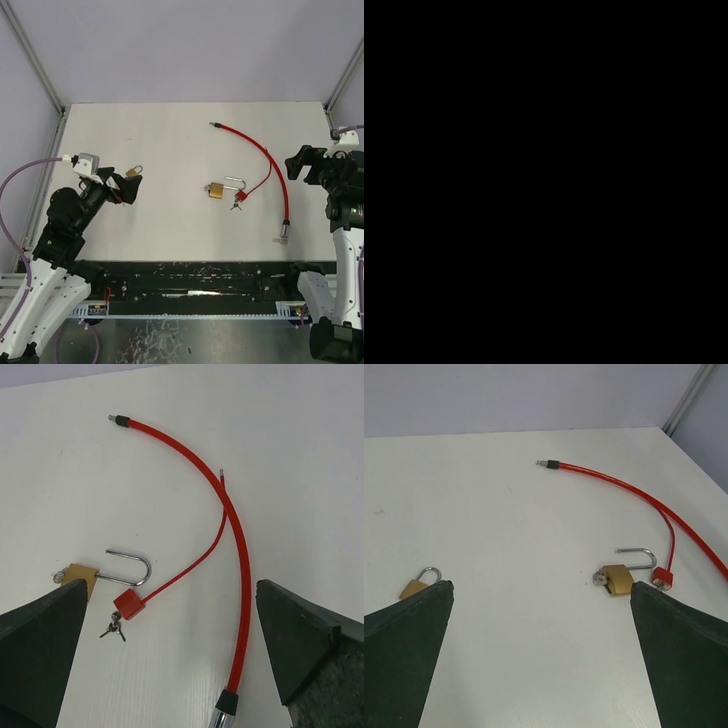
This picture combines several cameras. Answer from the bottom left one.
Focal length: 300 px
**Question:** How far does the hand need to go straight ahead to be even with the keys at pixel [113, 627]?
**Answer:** Roughly 10.3 centimetres.

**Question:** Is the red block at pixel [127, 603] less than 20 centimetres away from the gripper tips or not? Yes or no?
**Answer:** No.

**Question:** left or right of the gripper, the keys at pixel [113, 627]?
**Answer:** Left.

